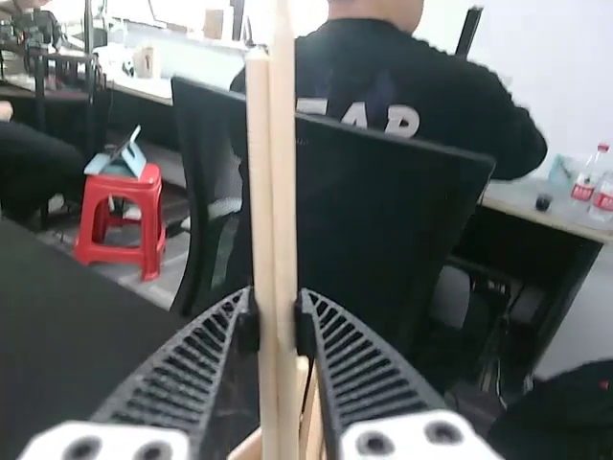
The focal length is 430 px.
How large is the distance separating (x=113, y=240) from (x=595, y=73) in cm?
183.0

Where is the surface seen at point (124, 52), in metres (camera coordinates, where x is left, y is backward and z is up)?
(0.807, -1.992, 0.782)

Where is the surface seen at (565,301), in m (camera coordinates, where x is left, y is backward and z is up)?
(-0.916, -1.511, -0.269)

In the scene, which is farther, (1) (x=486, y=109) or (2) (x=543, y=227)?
(2) (x=543, y=227)

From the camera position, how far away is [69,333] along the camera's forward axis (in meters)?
0.450

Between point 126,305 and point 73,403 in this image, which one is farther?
point 126,305

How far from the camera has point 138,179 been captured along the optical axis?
5.014ft

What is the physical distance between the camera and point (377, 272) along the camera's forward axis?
2.117 ft

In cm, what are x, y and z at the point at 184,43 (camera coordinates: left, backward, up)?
(57.8, -216.5, 89.3)

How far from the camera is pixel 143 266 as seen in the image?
157.4 cm

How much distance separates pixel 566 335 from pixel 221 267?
1398 mm

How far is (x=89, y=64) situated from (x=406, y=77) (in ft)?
4.970

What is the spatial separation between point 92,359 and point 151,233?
118.8 centimetres

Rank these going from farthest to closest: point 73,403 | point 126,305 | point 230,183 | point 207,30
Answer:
point 207,30 > point 230,183 > point 126,305 > point 73,403

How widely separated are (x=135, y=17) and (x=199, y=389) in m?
2.483

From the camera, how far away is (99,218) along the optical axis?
161.1cm

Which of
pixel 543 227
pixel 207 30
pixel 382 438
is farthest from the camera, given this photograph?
pixel 207 30

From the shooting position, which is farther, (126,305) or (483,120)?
(483,120)

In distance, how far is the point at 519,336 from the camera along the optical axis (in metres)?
1.626

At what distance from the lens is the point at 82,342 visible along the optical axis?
0.442 m

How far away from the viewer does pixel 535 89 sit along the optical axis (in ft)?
5.071

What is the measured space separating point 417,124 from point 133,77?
1782mm

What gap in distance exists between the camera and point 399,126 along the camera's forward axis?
0.624 meters
